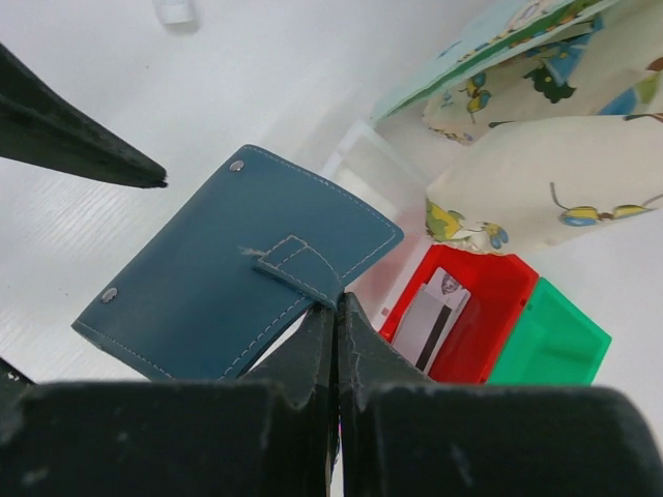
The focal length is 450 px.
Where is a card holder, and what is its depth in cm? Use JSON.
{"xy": [274, 237], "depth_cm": 14.4}
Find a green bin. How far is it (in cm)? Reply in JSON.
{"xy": [557, 344], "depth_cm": 52.1}
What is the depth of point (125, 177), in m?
0.119
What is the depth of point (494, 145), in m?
0.261
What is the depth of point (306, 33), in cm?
45.0
